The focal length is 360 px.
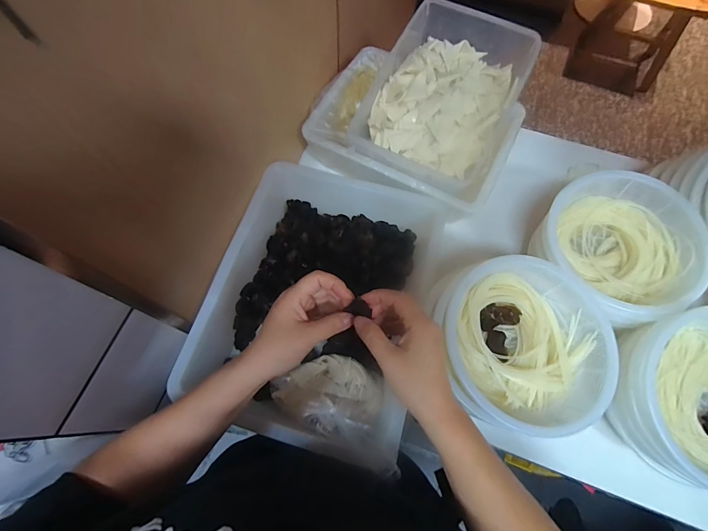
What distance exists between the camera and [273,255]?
554 millimetres

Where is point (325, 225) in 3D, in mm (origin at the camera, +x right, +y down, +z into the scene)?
(-47, -65, 569)

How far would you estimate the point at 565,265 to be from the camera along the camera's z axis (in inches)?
17.69

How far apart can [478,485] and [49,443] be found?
1.187ft

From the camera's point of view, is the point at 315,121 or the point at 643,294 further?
the point at 315,121

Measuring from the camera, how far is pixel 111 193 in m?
0.31

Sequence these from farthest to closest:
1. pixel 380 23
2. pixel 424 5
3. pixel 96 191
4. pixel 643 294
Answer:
1. pixel 380 23
2. pixel 424 5
3. pixel 643 294
4. pixel 96 191

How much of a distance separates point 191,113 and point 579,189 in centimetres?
47.7

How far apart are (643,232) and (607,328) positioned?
0.558 ft

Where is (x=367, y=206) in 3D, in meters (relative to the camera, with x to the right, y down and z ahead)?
(0.021, -0.096, 0.583)

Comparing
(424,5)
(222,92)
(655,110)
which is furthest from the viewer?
(655,110)

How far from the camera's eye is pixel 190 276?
43.6 centimetres

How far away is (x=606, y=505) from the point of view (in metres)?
1.09

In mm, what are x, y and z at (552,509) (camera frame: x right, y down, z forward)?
(609, 748, 1148)

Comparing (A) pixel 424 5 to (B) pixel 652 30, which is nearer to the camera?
(A) pixel 424 5

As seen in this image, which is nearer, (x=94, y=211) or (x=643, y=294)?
(x=94, y=211)

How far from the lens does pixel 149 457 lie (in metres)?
0.31

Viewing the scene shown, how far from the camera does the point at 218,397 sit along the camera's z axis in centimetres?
32.3

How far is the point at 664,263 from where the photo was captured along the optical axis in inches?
18.43

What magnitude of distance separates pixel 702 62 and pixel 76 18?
9.333 feet

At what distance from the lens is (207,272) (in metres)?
0.46

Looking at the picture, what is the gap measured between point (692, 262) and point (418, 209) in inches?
13.48

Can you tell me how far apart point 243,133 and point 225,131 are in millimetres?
37
